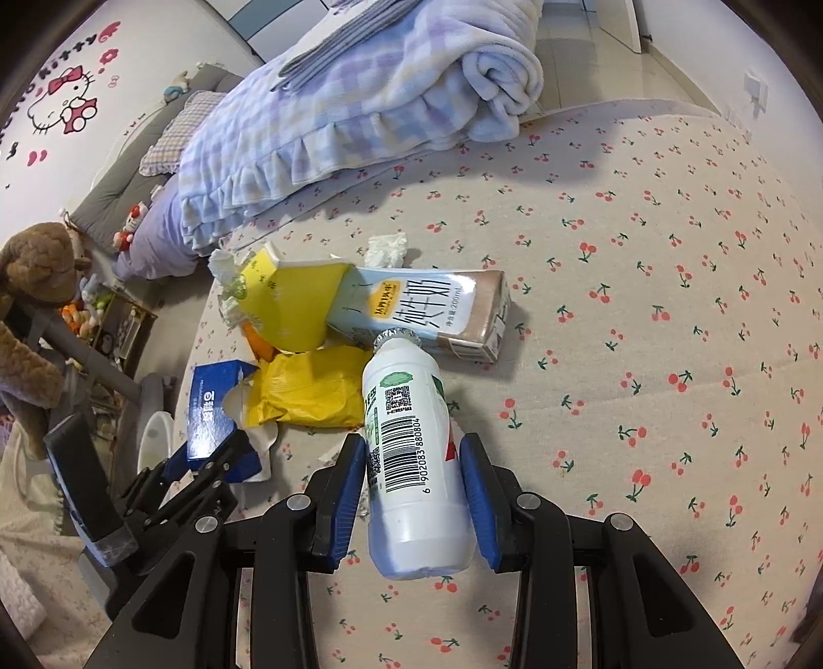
- From the white plastic bottle at 412,458 to the milk carton at 427,314: what is the 3D move in camera-relative left/right, up/down and forward/back?
A) right: 9 mm, then down: 61 mm, then forward: 81 mm B) right: 9 mm, then up: 61 mm, then forward: 81 mm
- B)
- Considering only width, is the white plastic bottle too wide to pass between fingers opened to 18 mm?
A) No B) Yes
- B)
